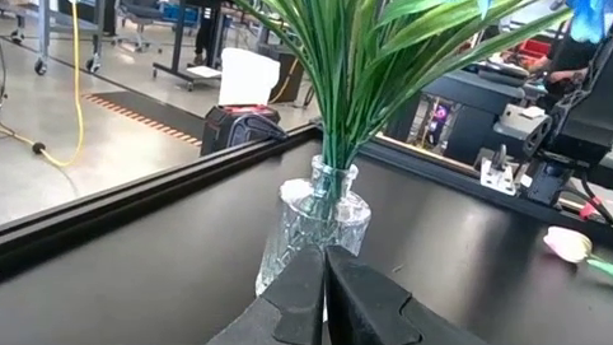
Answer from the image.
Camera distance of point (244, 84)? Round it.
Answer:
3.03 metres
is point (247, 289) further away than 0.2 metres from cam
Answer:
yep
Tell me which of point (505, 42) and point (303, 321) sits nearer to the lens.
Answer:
point (303, 321)
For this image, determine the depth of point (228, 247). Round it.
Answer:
0.34 metres
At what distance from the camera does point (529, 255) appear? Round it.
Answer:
0.48 metres
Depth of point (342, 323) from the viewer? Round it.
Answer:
0.08 metres
